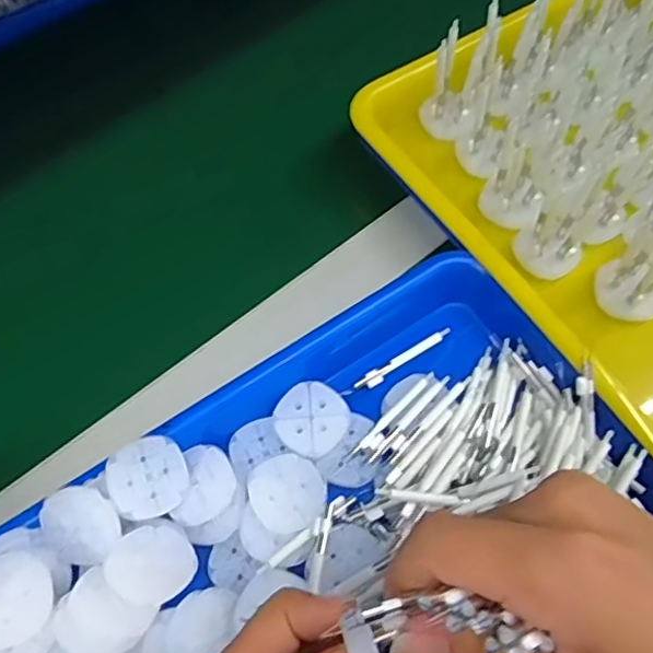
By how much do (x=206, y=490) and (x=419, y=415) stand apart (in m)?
0.111

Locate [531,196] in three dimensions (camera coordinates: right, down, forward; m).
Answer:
(0.119, -0.076, 0.369)

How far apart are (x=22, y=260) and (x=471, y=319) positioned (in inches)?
22.03

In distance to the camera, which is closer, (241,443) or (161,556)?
(161,556)

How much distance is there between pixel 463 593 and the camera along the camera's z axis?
0.188 metres

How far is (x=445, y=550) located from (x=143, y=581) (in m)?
0.144

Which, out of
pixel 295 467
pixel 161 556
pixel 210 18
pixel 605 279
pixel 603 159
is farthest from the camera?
pixel 210 18

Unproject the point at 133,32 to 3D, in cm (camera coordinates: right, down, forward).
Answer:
(-20.9, -32.1, 68.9)

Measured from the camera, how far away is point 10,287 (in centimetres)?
70.6

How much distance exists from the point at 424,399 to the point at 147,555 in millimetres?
150

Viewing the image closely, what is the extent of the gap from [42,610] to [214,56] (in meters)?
0.610

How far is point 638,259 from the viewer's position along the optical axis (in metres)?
0.341

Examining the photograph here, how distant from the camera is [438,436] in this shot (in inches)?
12.25

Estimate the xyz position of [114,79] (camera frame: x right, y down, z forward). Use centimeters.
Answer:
(-23.7, -27.6, 70.7)

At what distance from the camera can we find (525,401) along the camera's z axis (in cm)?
32.3

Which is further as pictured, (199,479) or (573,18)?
(573,18)

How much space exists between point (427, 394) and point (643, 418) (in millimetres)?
101

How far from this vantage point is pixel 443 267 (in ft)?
1.134

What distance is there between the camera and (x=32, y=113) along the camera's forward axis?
693mm

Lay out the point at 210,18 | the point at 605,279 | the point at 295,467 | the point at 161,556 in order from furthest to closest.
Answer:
1. the point at 210,18
2. the point at 605,279
3. the point at 295,467
4. the point at 161,556

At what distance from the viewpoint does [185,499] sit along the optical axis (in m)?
0.300

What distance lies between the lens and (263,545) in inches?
11.54

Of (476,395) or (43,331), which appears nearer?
(476,395)
